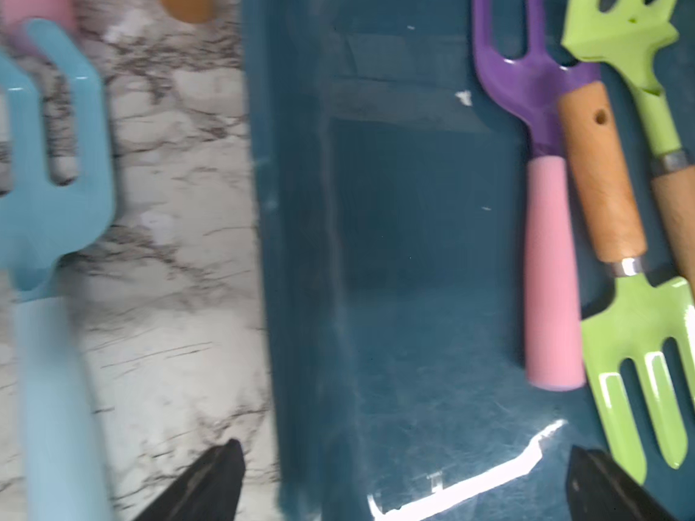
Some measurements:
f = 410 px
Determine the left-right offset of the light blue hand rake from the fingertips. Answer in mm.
164 millimeters to the left
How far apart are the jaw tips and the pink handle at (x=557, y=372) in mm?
about 114 millimeters
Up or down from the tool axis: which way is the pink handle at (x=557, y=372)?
down
